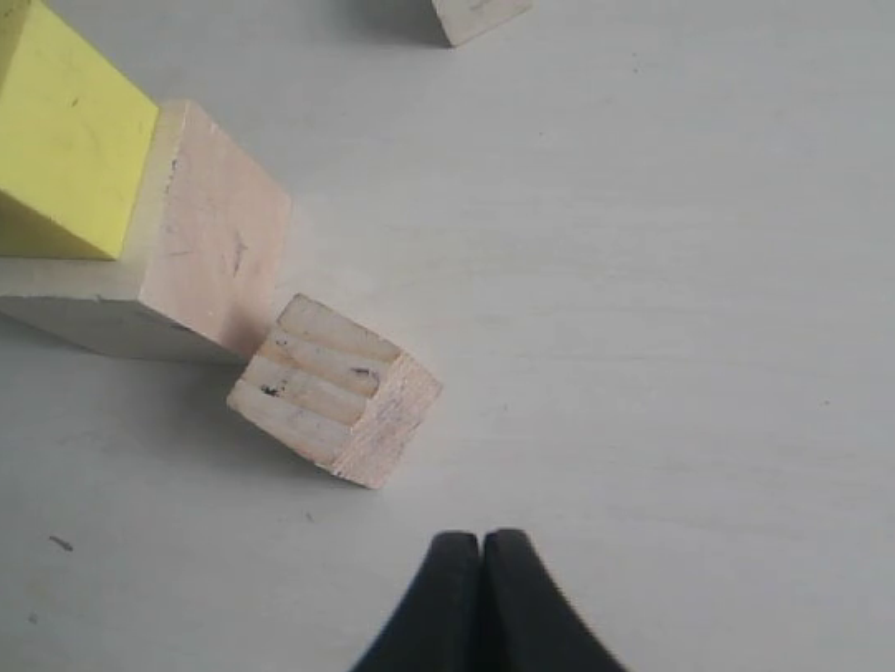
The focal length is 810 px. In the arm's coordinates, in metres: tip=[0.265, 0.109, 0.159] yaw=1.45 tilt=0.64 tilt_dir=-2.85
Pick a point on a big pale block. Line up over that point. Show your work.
Big pale block: pixel (194, 232)
Where the gripper would land: (609, 568)
Error right in the picture: about -0.146 m
Error up in the picture: about 0.120 m
Picture right, in the arm's axes = (cos(yaw), sin(yaw)) = (cos(1.45), sin(1.45)) = (0.121, 0.993)
Picture up, in the arm's axes = (-sin(yaw), cos(yaw)) = (-0.993, 0.121)
Move = error right * picture right + error up * picture up = -0.146 * (0.121, 0.993) + 0.120 * (-0.993, 0.121) = (-0.137, -0.130) m
Target = tip + move = (0.265, 0.109) + (-0.137, -0.130) = (0.128, -0.021) m
Distance to move = sqrt((-0.137)^2 + (-0.130)^2) = 0.189 m
Lined up before moving (within 0.02 m)? 0.189 >= 0.02, so no
